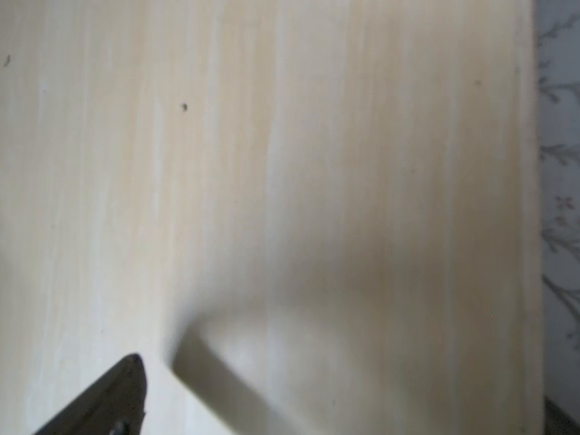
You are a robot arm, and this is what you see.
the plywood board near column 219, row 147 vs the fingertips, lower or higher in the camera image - higher
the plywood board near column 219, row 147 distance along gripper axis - 26 mm
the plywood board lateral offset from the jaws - 27 mm left
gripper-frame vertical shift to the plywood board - 54 mm up
